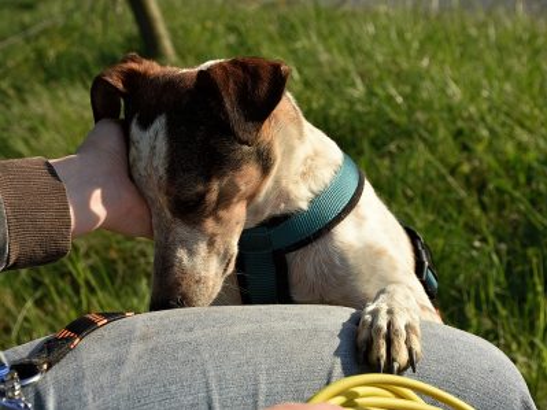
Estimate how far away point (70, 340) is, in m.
0.83
